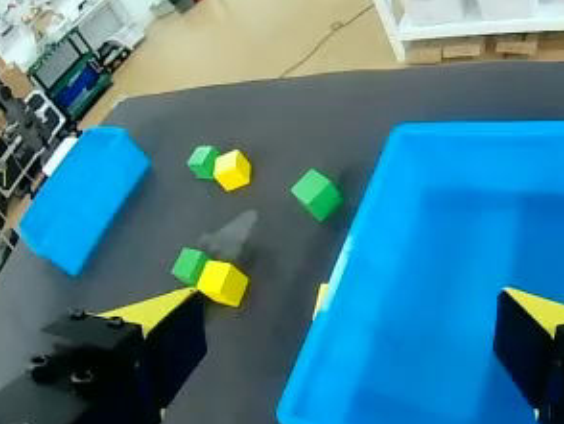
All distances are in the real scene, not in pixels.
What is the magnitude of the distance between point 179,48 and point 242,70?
1.34 m

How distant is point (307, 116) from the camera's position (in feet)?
1.60

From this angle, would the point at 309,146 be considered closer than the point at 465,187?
No

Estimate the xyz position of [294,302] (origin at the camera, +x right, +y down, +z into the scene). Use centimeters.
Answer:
(0.9, 7.7, 34.2)

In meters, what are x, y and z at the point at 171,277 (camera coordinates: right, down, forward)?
(-0.126, 0.075, 0.444)

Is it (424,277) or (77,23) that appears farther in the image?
(77,23)

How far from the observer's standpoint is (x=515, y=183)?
10.66 inches

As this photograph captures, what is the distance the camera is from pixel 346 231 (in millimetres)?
357

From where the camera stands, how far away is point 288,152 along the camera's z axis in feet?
1.52

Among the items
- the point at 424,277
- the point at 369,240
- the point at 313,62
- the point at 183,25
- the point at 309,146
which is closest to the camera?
the point at 369,240

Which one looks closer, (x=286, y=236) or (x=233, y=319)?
(x=233, y=319)

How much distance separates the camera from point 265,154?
1.591 ft

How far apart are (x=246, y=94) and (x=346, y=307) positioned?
1.425ft

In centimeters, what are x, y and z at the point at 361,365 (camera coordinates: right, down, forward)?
(5.1, 10.9, 26.7)

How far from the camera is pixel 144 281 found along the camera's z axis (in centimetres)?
46.6

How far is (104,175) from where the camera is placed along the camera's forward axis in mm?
556

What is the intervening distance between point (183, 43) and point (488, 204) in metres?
3.64

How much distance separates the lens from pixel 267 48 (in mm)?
2386

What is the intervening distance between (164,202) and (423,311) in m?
0.38

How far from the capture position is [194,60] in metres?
2.94

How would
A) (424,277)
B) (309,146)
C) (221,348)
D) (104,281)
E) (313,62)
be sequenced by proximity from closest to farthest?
1. (424,277)
2. (221,348)
3. (309,146)
4. (104,281)
5. (313,62)

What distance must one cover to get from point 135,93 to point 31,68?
1784 mm

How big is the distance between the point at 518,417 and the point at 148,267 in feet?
1.36
